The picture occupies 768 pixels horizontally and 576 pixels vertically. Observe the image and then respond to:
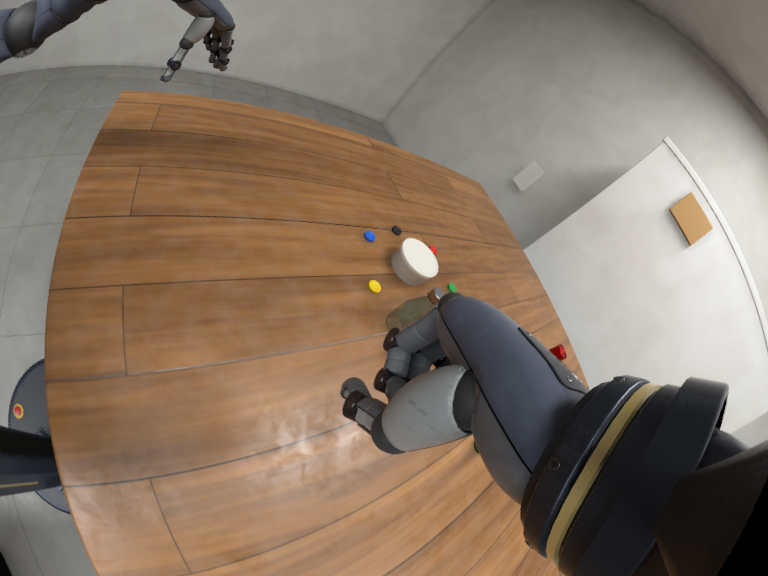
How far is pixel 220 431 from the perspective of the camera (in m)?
0.316

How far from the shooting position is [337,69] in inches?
105.23

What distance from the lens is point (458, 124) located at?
2.784m

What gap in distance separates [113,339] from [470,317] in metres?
0.446

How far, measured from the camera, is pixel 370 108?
3.388 metres

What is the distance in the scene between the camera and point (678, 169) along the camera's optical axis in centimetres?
96.6

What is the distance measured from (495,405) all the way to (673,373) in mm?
2033

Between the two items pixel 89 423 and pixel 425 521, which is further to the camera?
pixel 425 521

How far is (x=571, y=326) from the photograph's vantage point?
1609 mm

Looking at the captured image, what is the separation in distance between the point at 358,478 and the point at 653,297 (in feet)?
6.028

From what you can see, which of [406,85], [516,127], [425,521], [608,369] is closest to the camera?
[425,521]

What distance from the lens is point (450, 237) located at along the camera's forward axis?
98.0 centimetres

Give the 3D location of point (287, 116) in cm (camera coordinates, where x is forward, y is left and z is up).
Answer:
(79.3, 31.4, 55.8)

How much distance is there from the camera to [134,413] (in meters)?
0.252

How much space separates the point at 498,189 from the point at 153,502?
298.0 cm

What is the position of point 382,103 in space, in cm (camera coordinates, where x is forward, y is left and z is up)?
(337.0, 2.0, 249.5)

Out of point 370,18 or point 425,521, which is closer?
point 425,521

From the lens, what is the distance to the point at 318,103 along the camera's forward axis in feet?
9.578

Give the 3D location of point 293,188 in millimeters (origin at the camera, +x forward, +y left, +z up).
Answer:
(641, 216, 237)

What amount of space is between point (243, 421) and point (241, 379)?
0.062 metres

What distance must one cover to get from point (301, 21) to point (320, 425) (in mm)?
3375

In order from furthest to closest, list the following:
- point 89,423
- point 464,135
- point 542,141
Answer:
point 464,135, point 542,141, point 89,423
